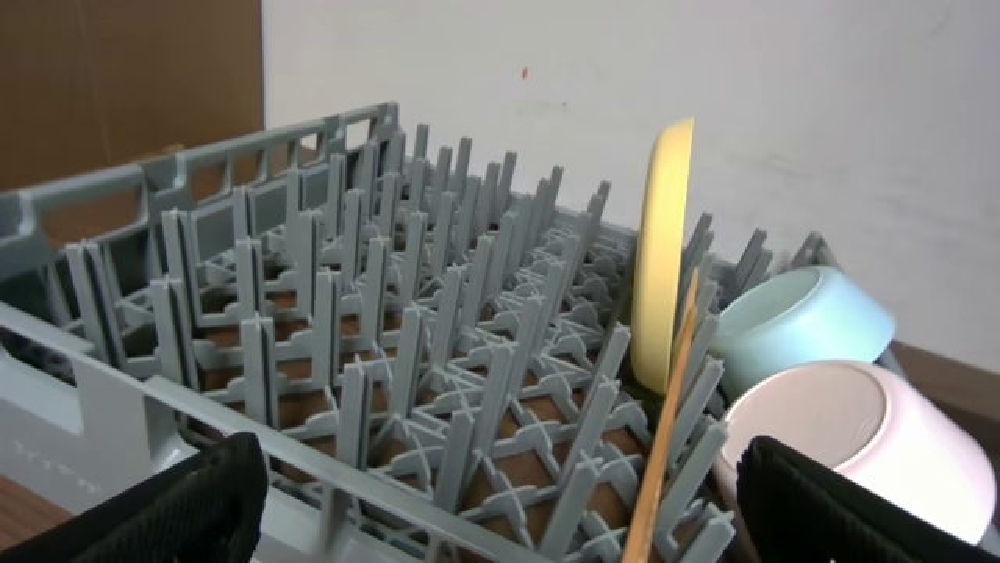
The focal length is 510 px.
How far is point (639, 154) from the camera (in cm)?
55.9
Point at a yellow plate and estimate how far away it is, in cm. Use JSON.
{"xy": [661, 233], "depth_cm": 25.7}
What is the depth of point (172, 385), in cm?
17.9
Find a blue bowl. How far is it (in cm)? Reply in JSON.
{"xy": [803, 319], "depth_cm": 30.4}
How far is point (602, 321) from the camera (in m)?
0.444
